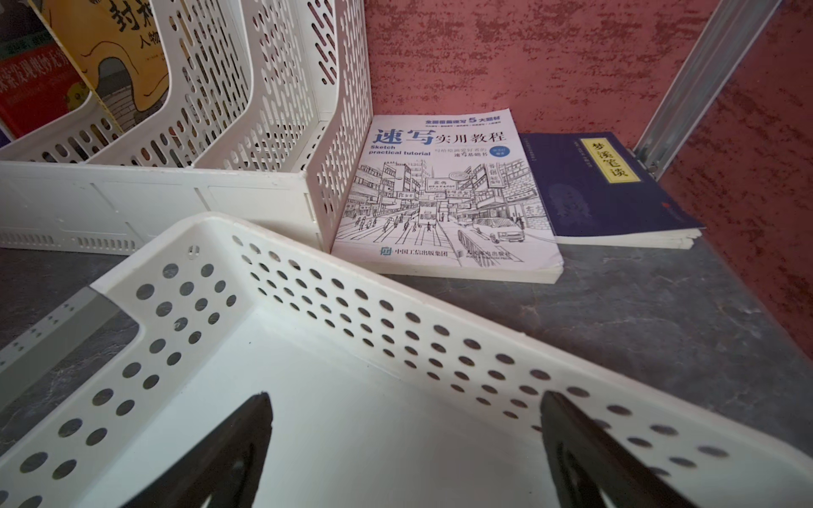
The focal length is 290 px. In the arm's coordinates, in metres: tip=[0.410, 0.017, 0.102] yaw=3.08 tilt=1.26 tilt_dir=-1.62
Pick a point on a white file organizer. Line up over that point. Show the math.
White file organizer: at (405, 387)
Spot straight below the gripper: (407, 469)
Gap right in the image: about -0.001 m
Gap up in the image: about 0.040 m
Image right, in the arm's axes = (cos(yaw), sin(yaw)) = (cos(3.08), sin(3.08)) = (-0.998, 0.062)
Image up, in the arm's axes = (-sin(yaw), cos(yaw)) = (-0.062, -0.998)
Move = gap right * image right + gap up * image up = -0.001 * (-0.998, 0.062) + 0.040 * (-0.062, -0.998) = (-0.001, -0.040) m
Goal = tip + move = (0.410, 0.017) + (-0.001, -0.040) = (0.409, -0.023) m
Length of the move = sqrt((-0.001)^2 + (-0.040)^2) = 0.040 m
Already lined up (within 0.02 m)? 0.040 >= 0.02, so no
